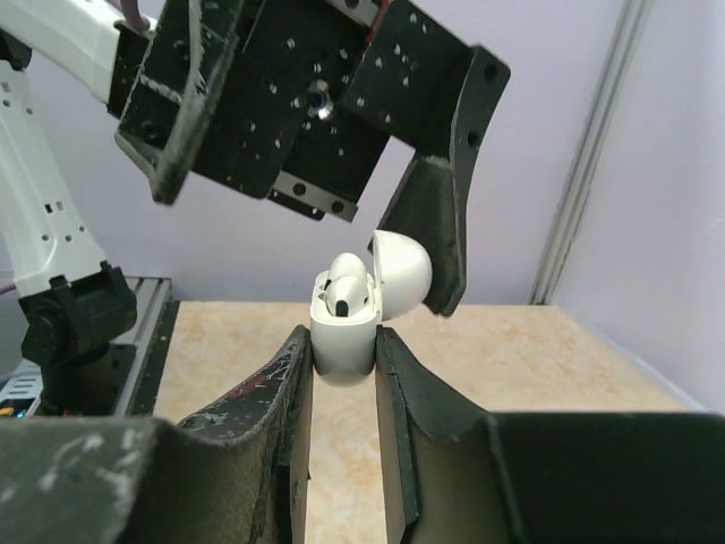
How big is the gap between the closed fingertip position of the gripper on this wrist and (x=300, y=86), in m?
0.103

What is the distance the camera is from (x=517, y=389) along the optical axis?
1.998 feet

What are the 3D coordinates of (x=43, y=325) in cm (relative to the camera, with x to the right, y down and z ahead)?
(-27.9, 4.4, 38.4)

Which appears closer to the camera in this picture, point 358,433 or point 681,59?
point 358,433

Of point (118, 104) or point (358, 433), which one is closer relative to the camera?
point (118, 104)

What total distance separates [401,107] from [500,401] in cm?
48.4

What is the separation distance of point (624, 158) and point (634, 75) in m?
0.136

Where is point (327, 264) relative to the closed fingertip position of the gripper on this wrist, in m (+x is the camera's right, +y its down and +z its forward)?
(-0.059, -0.040, 0.661)

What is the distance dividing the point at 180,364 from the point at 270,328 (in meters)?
0.146

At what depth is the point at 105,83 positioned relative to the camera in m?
0.283

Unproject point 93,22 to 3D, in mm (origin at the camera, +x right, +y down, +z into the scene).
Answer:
(-170, -160, 277)

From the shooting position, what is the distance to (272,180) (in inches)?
7.33

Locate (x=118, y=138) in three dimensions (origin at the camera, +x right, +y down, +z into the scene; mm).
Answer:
(-87, -49, 156)

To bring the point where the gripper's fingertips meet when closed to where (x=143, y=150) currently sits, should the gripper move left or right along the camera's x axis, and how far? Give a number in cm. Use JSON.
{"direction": "left", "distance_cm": 7.1}

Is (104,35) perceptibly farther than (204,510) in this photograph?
Yes

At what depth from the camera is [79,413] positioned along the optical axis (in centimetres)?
44.7

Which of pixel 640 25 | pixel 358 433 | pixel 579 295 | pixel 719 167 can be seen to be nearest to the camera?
pixel 358 433

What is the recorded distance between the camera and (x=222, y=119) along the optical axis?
17.2 centimetres

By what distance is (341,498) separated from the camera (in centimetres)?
41.2

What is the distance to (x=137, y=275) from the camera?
0.743 metres

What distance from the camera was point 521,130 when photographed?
30.98 inches

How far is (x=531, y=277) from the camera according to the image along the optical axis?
3.050ft

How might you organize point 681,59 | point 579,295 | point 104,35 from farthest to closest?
point 579,295 → point 681,59 → point 104,35

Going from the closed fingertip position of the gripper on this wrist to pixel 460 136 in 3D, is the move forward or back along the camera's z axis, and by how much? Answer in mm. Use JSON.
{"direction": "forward", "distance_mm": 29}

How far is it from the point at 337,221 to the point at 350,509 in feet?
1.603

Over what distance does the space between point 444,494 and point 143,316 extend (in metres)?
0.670

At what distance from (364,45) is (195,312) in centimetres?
57.5
